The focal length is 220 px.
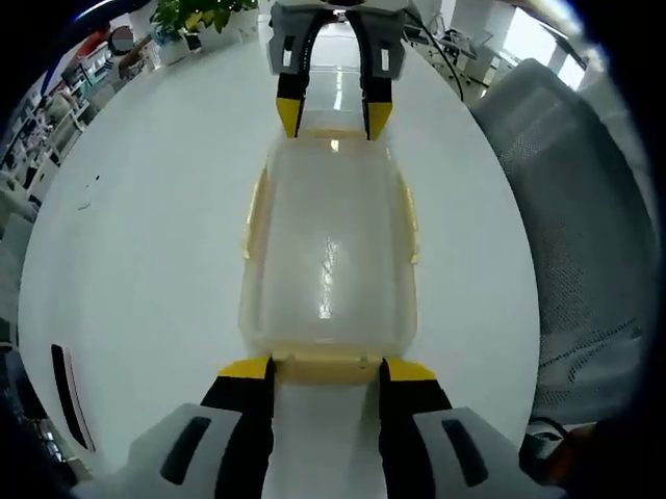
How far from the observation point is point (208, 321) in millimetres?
130

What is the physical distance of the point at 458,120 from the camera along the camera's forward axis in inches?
8.55

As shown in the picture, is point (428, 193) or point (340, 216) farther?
point (428, 193)

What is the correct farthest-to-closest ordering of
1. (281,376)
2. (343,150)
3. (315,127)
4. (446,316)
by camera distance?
(315,127) → (343,150) → (446,316) → (281,376)

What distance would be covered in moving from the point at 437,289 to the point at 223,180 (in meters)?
0.194

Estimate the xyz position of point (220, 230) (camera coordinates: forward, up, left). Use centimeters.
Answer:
(15.3, 2.1, 8.3)

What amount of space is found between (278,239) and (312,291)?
0.132ft

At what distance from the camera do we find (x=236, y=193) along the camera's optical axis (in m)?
0.164

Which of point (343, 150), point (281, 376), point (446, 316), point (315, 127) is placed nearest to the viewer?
point (281, 376)

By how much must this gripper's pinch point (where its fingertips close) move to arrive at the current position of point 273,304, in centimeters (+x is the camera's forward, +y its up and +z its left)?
(0.2, 2.2, 3.1)

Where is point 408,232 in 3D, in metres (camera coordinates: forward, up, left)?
(0.149, 0.018, -0.056)

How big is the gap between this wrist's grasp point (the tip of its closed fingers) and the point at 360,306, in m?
0.030

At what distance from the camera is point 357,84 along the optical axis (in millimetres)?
232

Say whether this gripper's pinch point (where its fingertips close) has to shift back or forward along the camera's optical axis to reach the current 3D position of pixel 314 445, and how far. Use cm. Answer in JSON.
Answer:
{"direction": "back", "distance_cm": 2.0}

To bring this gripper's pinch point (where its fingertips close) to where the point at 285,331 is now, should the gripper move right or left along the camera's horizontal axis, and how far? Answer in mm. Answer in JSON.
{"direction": "left", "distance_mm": 23}

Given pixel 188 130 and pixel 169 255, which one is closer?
pixel 169 255

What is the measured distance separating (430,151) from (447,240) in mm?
101

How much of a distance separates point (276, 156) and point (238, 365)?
152 mm

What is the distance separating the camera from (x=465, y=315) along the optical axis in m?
0.135

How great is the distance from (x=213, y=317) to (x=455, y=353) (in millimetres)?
169

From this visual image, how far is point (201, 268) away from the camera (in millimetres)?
142

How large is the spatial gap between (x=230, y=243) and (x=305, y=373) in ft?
0.337

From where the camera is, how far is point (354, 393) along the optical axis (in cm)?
11.7

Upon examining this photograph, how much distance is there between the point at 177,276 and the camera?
0.140 meters

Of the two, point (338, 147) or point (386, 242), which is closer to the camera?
point (386, 242)

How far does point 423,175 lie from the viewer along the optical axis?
0.175m

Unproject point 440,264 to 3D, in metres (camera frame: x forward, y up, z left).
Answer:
(0.147, -0.005, -0.082)
